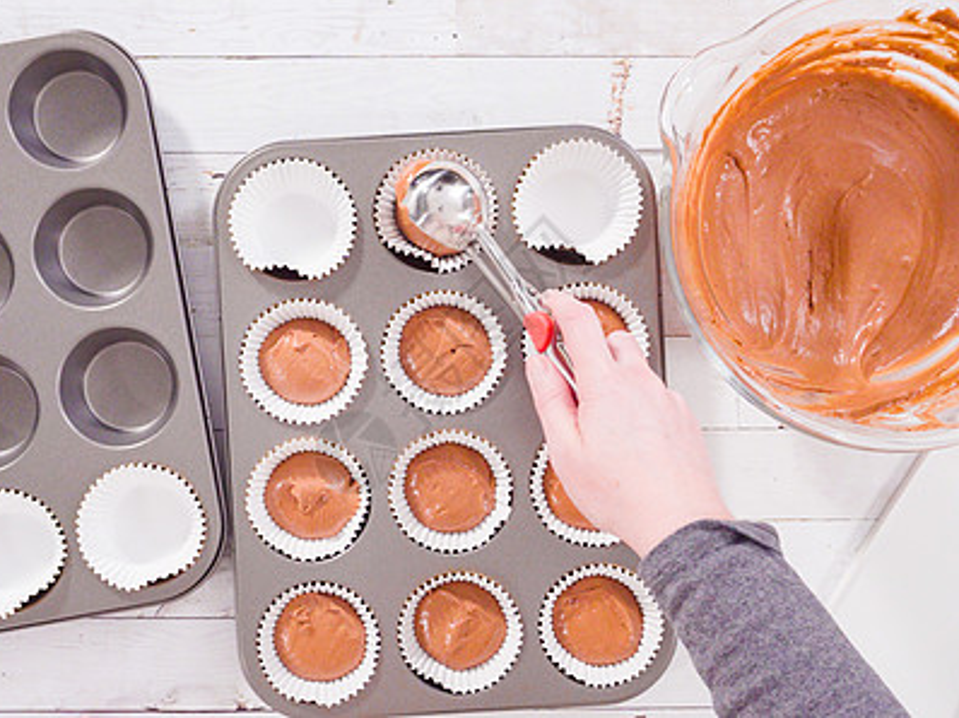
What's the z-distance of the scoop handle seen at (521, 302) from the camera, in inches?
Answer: 26.1 inches.
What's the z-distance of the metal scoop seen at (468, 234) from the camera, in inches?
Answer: 26.2 inches.
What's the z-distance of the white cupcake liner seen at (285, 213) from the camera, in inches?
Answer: 27.6 inches.
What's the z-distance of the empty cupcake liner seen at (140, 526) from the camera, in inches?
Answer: 27.9 inches.
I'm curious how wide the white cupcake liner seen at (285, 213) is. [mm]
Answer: 71 millimetres.
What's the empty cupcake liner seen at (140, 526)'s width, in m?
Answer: 0.075 metres.
